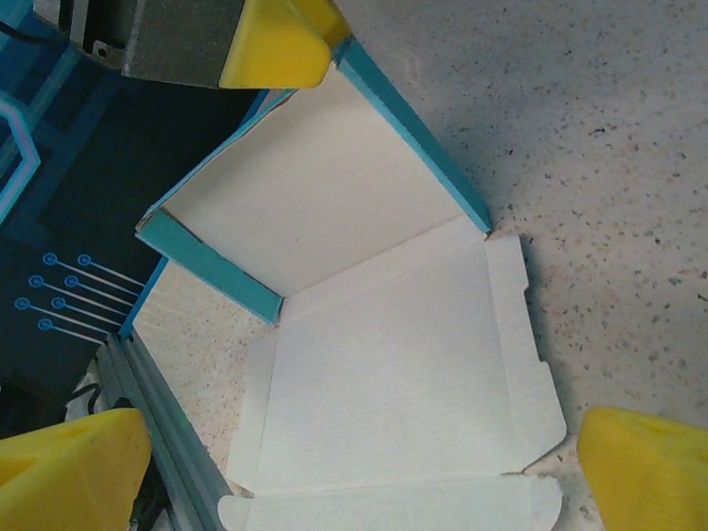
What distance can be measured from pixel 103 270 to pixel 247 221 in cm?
49.2

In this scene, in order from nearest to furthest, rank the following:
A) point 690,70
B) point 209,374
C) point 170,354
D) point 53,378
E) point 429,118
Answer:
1. point 690,70
2. point 429,118
3. point 209,374
4. point 170,354
5. point 53,378

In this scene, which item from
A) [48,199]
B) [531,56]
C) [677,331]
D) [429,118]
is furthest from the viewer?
[48,199]

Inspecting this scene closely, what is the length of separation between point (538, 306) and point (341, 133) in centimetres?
14.1

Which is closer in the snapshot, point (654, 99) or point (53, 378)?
point (654, 99)

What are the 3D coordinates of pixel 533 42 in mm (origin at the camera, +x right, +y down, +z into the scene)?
(129, -165, 311)

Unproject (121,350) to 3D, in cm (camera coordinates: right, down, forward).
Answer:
(-34.7, 11.9, 63.6)

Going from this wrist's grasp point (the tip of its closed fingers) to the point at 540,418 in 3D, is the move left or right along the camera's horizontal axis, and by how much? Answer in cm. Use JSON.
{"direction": "right", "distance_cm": 8.2}

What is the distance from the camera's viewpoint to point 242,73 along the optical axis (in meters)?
0.146

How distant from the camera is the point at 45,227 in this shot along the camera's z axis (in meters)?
0.624

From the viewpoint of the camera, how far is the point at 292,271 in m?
0.351

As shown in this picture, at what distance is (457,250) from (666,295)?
116 millimetres

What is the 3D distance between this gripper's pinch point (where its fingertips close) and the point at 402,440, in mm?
158

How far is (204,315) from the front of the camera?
48.3cm

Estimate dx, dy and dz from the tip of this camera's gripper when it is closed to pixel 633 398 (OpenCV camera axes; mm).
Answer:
(111, 17, 80)

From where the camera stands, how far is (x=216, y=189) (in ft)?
0.936

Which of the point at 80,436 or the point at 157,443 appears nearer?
the point at 80,436

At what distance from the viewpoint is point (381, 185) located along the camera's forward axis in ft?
0.890

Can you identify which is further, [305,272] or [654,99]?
[305,272]

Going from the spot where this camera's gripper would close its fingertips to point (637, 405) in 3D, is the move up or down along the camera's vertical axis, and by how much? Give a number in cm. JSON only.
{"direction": "down", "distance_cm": 1.9}

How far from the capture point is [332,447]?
0.885 feet

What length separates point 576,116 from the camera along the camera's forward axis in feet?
0.835

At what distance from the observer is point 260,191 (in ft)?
0.934

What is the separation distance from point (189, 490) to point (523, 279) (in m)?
0.314

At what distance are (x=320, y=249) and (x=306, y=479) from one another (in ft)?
0.517

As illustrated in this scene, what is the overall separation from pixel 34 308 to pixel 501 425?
0.696 metres

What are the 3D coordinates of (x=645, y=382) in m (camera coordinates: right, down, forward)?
(0.117, 0.045, 0.173)
